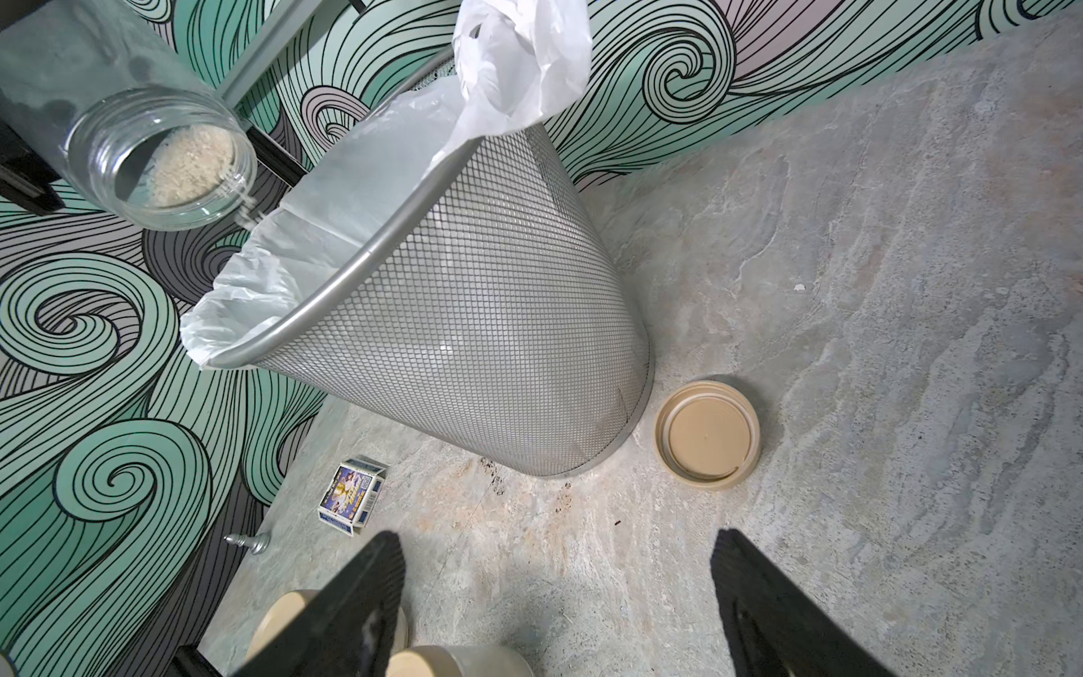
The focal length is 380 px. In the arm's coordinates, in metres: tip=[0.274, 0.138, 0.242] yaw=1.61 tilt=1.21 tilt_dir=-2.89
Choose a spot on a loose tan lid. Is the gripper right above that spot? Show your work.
Loose tan lid: at (707, 434)
Spot straight below the gripper: (731, 629)
Offset right in the picture ≈ 0.018 m, ignoring height (the point only appears left of the landing spot because of the viewpoint)
Offset up in the picture ≈ 0.125 m
Picture right, in the arm's axes = (cos(yaw), sin(yaw)) = (cos(1.61), sin(1.61)) = (-0.039, 0.999)
Picture up, in the arm's axes = (-sin(yaw), cos(yaw)) = (-0.999, -0.039)
Move = offset right * picture right + offset up * picture up = 0.018 * (-0.039, 0.999) + 0.125 * (-0.999, -0.039) = (-0.126, 0.013) m
Target = tip + move = (0.274, 0.138) + (-0.126, 0.013) = (0.148, 0.151) m
Distance to move = sqrt((-0.126)^2 + 0.013^2) = 0.127 m
Lined up (within 0.02 m)? 0.127 >= 0.02, so no
